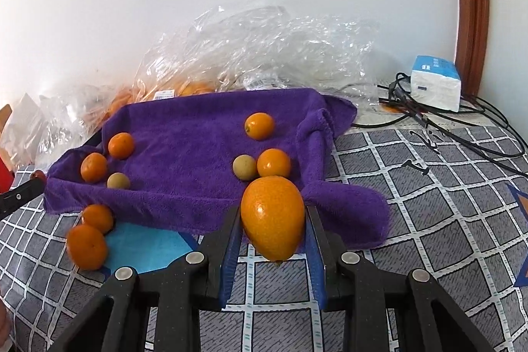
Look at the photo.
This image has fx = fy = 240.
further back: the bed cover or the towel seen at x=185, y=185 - the towel
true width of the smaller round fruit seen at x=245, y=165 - 2.3 centimeters
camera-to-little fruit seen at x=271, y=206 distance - 10.4 centimeters
